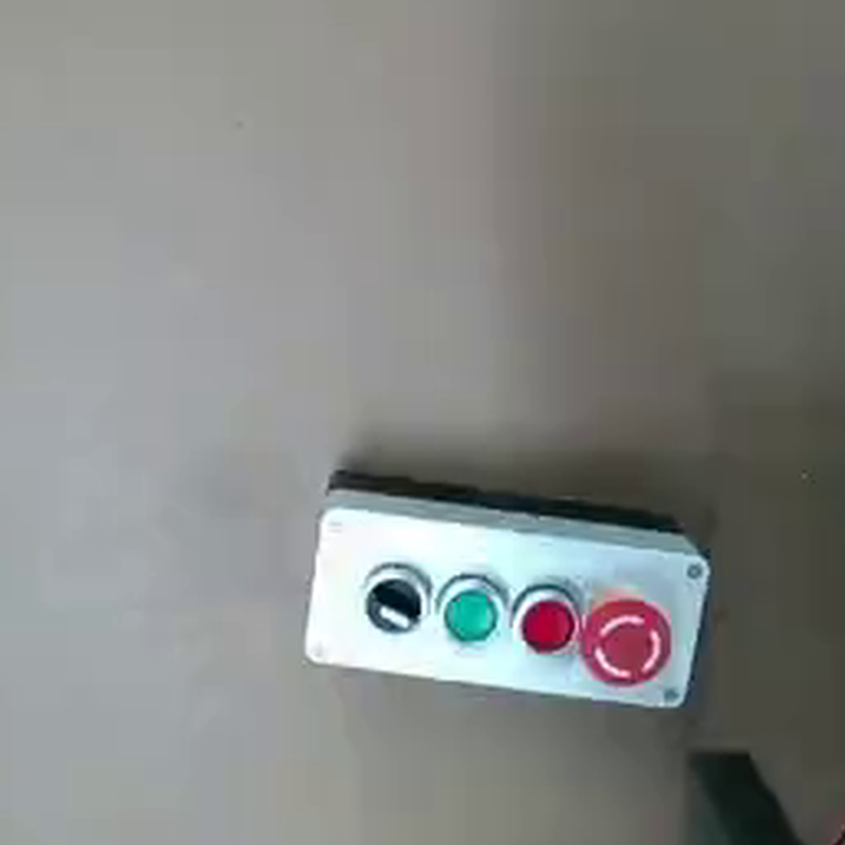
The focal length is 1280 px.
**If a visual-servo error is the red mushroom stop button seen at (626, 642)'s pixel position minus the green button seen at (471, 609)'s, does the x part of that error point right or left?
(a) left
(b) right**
(b)

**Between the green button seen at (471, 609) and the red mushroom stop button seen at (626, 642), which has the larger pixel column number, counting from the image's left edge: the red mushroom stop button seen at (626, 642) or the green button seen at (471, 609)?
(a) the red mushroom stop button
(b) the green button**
(a)

